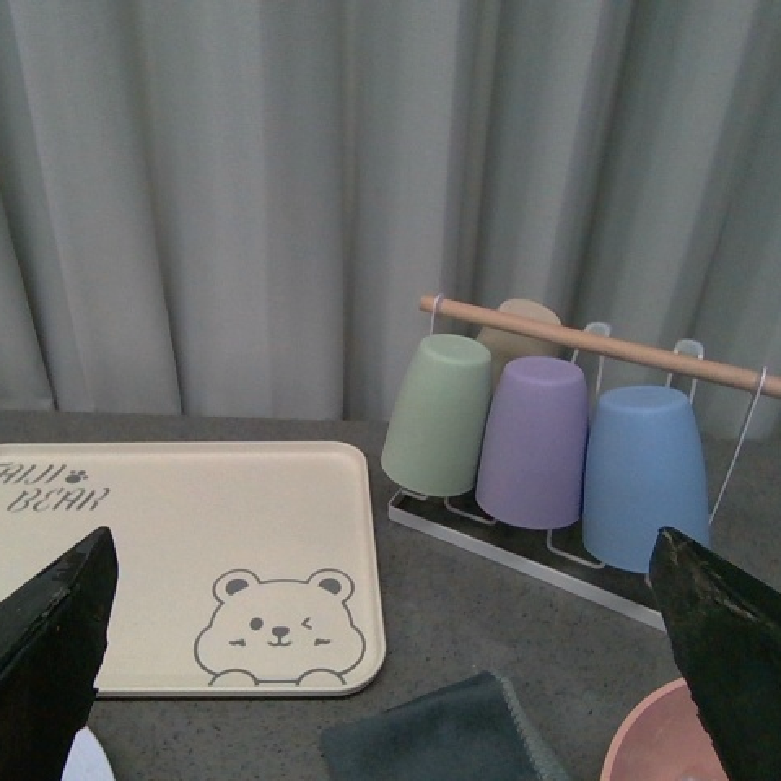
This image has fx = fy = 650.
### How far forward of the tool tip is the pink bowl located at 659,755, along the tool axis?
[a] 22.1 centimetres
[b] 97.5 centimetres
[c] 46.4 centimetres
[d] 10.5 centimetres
d

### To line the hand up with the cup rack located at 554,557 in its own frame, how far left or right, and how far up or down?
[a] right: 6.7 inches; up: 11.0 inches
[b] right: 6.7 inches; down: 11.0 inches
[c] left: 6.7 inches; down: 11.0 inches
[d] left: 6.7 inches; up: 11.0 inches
b

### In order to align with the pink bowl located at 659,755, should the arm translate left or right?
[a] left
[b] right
b

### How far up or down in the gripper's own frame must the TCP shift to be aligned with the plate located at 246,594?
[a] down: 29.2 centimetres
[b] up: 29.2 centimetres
a

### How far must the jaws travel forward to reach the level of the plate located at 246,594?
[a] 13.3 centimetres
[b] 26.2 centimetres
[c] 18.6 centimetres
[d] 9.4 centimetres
b

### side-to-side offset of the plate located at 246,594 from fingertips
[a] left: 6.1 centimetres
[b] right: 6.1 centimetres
a

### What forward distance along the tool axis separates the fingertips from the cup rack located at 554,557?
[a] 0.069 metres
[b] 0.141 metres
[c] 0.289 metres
c

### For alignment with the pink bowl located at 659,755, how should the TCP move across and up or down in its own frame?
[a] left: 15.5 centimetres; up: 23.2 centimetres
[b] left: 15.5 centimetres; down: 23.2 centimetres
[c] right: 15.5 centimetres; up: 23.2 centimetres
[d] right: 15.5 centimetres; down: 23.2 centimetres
d

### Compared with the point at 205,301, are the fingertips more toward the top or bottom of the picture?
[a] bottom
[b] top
a

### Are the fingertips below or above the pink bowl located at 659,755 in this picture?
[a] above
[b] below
a

